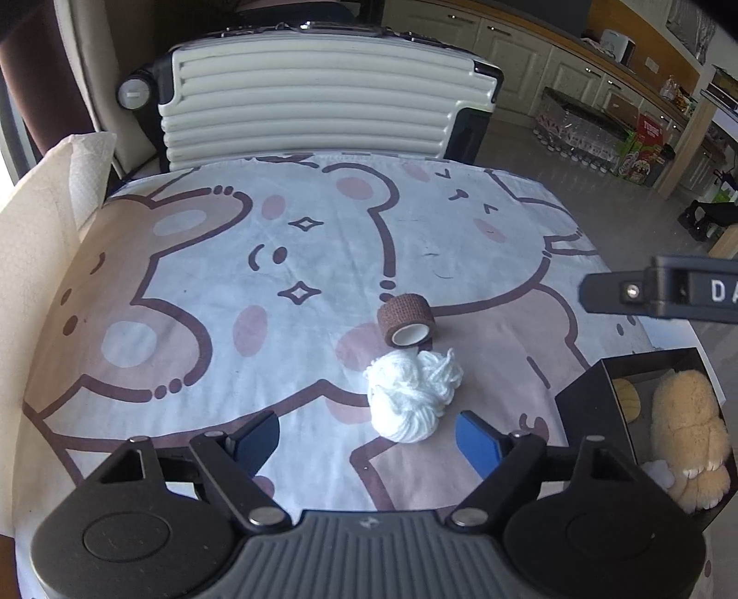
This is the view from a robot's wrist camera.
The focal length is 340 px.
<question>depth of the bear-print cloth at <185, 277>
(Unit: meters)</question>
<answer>~0.301 m.</answer>
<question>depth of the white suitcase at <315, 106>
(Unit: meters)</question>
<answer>~0.381 m.</answer>
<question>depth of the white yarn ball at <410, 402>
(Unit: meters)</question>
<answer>~0.219 m.</answer>
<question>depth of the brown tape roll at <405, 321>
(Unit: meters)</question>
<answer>~0.253 m.</answer>
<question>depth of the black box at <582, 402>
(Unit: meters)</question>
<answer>~0.240 m.</answer>
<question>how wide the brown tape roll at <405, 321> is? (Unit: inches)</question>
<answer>~1.6 in.</answer>
